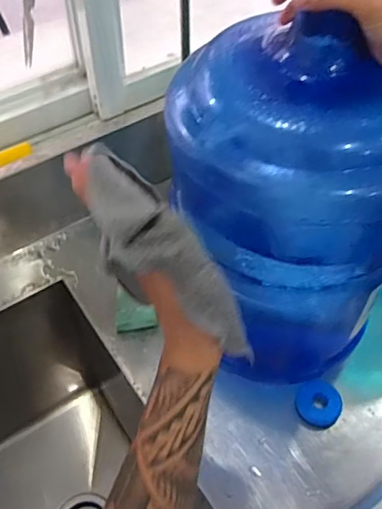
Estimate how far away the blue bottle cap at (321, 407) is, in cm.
64.8
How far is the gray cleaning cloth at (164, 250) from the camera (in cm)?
33.1
